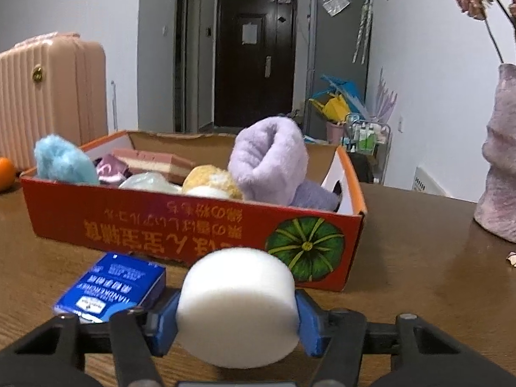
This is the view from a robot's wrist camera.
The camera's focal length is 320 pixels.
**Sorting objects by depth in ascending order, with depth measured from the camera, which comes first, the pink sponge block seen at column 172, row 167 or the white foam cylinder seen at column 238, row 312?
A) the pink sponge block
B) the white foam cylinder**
B

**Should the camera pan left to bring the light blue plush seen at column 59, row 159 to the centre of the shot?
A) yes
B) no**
A

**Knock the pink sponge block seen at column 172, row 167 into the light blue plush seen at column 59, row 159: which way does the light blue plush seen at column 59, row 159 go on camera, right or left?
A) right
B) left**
B

